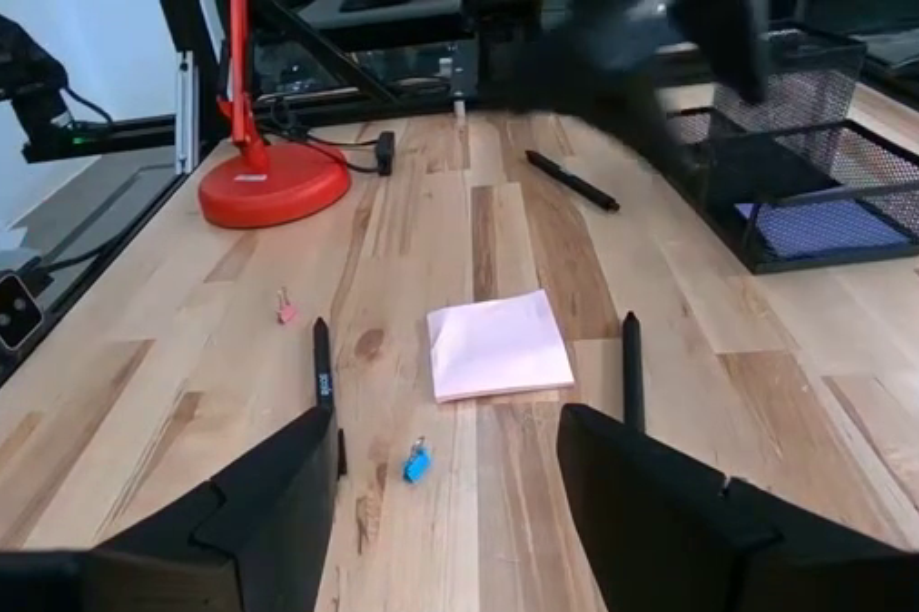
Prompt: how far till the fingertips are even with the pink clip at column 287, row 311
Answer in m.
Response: 0.298 m

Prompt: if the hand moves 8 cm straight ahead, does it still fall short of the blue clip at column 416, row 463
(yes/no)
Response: Yes

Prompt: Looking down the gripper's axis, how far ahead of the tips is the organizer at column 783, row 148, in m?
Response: 0.358 m

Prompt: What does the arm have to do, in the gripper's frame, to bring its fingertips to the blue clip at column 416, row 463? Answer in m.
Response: Left: 0.006 m, down: 0.109 m and forward: 0.151 m

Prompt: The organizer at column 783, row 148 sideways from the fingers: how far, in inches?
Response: Right: 10.6 in

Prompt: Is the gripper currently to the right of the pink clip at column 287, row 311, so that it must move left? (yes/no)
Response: Yes

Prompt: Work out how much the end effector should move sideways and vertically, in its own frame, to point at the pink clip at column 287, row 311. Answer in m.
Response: Left: 0.095 m and down: 0.080 m

